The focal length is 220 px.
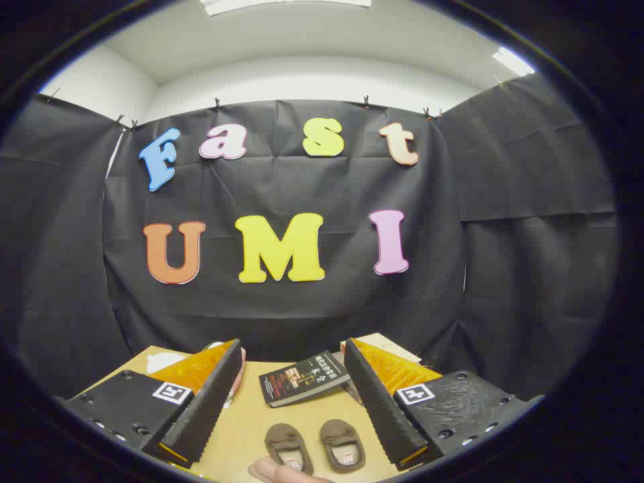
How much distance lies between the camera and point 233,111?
856 millimetres

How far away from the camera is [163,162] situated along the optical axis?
0.784 meters

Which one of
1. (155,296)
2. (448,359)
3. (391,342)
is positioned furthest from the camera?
(448,359)

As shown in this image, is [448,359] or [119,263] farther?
[448,359]

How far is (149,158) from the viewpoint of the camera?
0.767 m

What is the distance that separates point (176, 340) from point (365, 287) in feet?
3.029

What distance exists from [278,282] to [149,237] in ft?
2.183

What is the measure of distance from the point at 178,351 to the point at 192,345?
0.289ft

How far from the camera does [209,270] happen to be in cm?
80.9

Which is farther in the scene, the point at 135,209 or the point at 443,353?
the point at 443,353

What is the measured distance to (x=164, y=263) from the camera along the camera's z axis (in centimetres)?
77.9

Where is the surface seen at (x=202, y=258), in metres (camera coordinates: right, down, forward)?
(-0.497, 0.081, 0.808)

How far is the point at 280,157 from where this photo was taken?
2.879ft

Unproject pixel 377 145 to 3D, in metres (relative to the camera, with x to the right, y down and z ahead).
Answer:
(0.280, -0.533, 0.938)

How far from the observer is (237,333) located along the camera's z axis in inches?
31.20

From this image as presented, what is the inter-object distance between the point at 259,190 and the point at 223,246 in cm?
30.6

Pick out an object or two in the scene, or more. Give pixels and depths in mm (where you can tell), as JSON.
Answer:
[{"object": "wooden table", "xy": [241, 429]}, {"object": "dark book", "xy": [303, 378], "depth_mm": 518}]

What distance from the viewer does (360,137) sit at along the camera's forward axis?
0.931 meters
